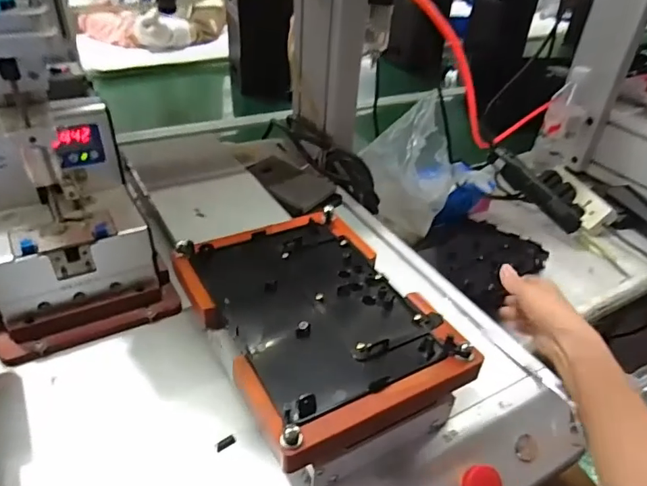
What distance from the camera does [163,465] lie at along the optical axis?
12.90 inches

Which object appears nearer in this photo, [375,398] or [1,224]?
[375,398]

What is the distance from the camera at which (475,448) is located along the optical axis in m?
0.35

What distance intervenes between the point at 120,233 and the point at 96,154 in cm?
8.3

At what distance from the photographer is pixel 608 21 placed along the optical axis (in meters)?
0.87

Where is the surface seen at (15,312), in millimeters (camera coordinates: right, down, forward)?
(-245, 57, 396)

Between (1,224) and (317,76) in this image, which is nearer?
(1,224)

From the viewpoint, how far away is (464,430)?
0.36 m

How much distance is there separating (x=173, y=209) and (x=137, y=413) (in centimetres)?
23.7

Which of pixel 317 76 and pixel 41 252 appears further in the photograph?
pixel 317 76

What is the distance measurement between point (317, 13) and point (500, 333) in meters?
0.42

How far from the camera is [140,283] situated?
1.432 ft

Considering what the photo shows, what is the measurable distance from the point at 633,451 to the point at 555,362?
12.3 centimetres

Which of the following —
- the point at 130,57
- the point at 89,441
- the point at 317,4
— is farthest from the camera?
the point at 130,57

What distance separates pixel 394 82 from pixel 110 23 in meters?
0.91

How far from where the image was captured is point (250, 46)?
1.32 meters

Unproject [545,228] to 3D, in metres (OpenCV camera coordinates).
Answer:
(0.398, -0.023, 0.864)

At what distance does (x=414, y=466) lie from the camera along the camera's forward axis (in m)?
0.34

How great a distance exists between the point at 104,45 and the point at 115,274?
1309 millimetres

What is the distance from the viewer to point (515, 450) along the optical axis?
369mm

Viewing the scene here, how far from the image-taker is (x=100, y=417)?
1.168ft

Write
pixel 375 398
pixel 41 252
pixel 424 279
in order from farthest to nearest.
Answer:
1. pixel 424 279
2. pixel 41 252
3. pixel 375 398

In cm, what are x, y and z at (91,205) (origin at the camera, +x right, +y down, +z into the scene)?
(-19.7, -2.9, 43.0)
